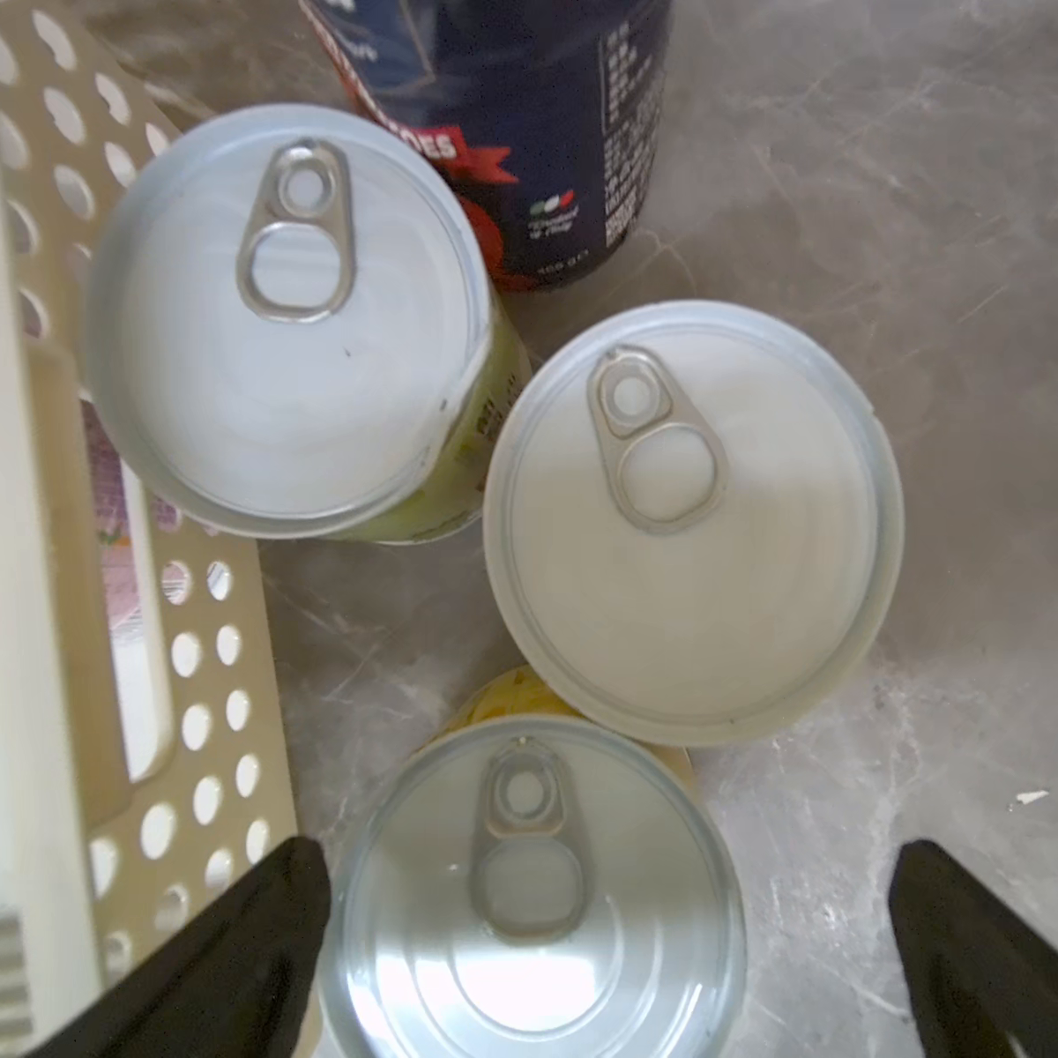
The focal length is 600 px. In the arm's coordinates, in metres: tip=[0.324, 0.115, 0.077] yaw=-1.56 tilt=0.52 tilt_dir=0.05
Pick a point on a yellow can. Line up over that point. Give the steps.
Yellow can: pixel (529, 916)
Where the gripper would land: (603, 839)
Offset right in the image ~ -0.013 m
Offset up in the image ~ -0.012 m
Image right, in the arm's axes = (cos(yaw), sin(yaw)) = (cos(-1.56), sin(-1.56)) = (0.011, -1.000)
Image up, in the arm's axes = (-sin(yaw), cos(yaw)) = (1.000, 0.011)
Move = offset right * image right + offset up * image up = -0.013 * (0.011, -1.000) + (-0.012) * (1.000, 0.011) = (-0.012, 0.013) m
New position = tip + move = (0.324, 0.115) + (-0.012, 0.013) = (0.312, 0.128) m
Length of the move = sqrt((-0.012)**2 + 0.013**2) = 0.018 m
Lined up already (within 0.02 m)? 0.018 < 0.02, so yes
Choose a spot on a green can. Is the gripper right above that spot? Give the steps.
Green can: pixel (292, 320)
Where the gripper would land: (603, 839)
Offset right in the image ~ -0.059 m
Offset up in the image ~ 0.088 m
Image right, in the arm's axes = (cos(yaw), sin(yaw)) = (cos(-1.56), sin(-1.56)) = (0.011, -1.000)
Image up, in the arm's axes = (-sin(yaw), cos(yaw)) = (1.000, 0.011)
Move = offset right * image right + offset up * image up = -0.059 * (0.011, -1.000) + 0.088 * (1.000, 0.011) = (0.087, 0.060) m
New position = tip + move = (0.324, 0.115) + (0.087, 0.060) = (0.411, 0.175) m
Length of the move = sqrt(0.087**2 + 0.060**2) = 0.106 m
Lined up (within 0.02 m)? 0.106 >= 0.02, so no
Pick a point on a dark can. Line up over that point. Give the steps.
Dark can: pixel (539, 137)
Where the gripper would land: (603, 839)
Offset right in the image ~ -0.014 m
Offset up in the image ~ 0.118 m
Image right, in the arm's axes = (cos(yaw), sin(yaw)) = (cos(-1.56), sin(-1.56)) = (0.011, -1.000)
Image up, in the arm's axes = (-sin(yaw), cos(yaw)) = (1.000, 0.011)
Move = offset right * image right + offset up * image up = -0.014 * (0.011, -1.000) + 0.118 * (1.000, 0.011) = (0.118, 0.015) m
New position = tip + move = (0.324, 0.115) + (0.118, 0.015) = (0.442, 0.130) m
Length of the move = sqrt(0.118**2 + 0.015**2) = 0.119 m
Lined up already (within 0.02 m)? 0.119 >= 0.02, so no
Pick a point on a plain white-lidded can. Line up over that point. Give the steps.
Plain white-lidded can: pixel (692, 522)
Where the gripper would land: (603, 839)
Offset right in the image ~ 0.016 m
Offset up in the image ~ 0.054 m
Image right, in the arm's axes = (cos(yaw), sin(yaw)) = (cos(-1.56), sin(-1.56)) = (0.011, -1.000)
Image up, in the arm's axes = (-sin(yaw), cos(yaw)) = (1.000, 0.011)
Move = offset right * image right + offset up * image up = 0.016 * (0.011, -1.000) + 0.054 * (1.000, 0.011) = (0.054, -0.015) m
New position = tip + move = (0.324, 0.115) + (0.054, -0.015) = (0.378, 0.100) m
Length of the move = sqrt(0.054**2 + (-0.015)**2) = 0.056 m
Lined up already (within 0.02 m)? 0.056 >= 0.02, so no
